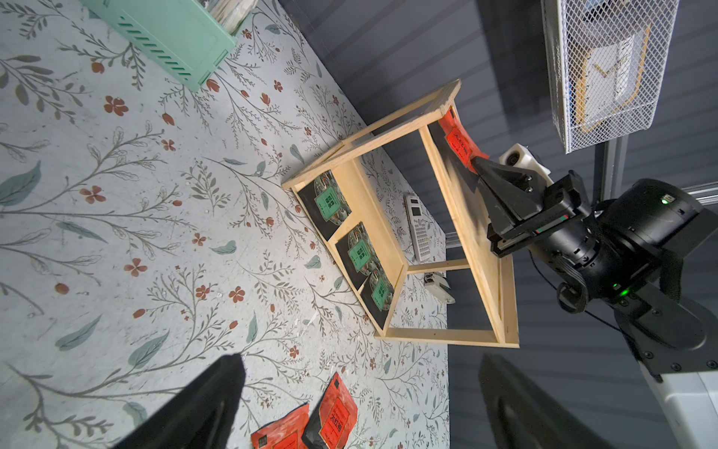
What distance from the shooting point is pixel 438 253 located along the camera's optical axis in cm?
81.6

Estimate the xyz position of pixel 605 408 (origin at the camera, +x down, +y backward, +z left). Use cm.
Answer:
(37.8, -54.9, -54.1)

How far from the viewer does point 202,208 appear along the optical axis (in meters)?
0.270

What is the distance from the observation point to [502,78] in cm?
50.1

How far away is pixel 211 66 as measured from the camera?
0.254m

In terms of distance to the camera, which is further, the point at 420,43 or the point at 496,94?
the point at 496,94

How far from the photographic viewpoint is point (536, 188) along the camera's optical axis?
27.1 centimetres

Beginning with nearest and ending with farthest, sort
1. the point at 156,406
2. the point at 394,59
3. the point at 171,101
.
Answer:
the point at 156,406 < the point at 171,101 < the point at 394,59

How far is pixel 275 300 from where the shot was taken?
318 millimetres

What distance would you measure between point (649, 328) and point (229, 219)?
1.447 ft

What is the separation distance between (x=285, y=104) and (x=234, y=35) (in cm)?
16.1

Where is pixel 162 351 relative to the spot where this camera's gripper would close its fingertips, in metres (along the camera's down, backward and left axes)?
(0.054, -0.125, 0.172)

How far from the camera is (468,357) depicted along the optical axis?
74.1cm

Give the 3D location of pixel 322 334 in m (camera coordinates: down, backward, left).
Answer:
(0.152, -0.369, 0.053)

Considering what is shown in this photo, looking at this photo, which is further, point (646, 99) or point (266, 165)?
point (646, 99)

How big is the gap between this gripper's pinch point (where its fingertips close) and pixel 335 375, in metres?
0.321

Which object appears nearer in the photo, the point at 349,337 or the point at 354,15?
the point at 349,337

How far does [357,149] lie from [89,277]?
252 millimetres

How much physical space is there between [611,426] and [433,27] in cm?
84.1

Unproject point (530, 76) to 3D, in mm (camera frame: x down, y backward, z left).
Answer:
(-270, -490, -335)

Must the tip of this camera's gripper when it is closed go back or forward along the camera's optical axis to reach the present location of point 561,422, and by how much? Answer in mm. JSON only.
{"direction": "back", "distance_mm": 34}

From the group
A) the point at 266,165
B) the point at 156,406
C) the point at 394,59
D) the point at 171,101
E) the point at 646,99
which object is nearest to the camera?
the point at 156,406

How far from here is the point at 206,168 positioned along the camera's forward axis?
28.1cm

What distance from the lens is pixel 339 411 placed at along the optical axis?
35.9 cm

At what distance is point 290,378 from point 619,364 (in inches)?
28.87

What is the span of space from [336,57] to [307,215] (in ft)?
1.142

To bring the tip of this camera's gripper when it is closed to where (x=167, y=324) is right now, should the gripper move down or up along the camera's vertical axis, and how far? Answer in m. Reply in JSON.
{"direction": "down", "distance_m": 0.034}
